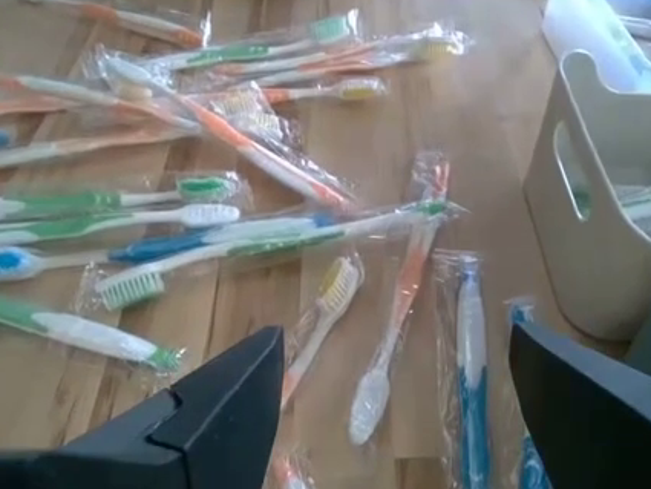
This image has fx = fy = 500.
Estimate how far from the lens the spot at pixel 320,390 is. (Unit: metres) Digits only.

0.223

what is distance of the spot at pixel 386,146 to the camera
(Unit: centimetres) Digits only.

32.4

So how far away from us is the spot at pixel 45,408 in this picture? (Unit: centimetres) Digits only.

22.0

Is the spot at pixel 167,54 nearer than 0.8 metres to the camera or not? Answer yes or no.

yes

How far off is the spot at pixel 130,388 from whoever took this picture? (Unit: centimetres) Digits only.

22.5

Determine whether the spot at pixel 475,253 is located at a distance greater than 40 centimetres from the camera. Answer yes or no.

no

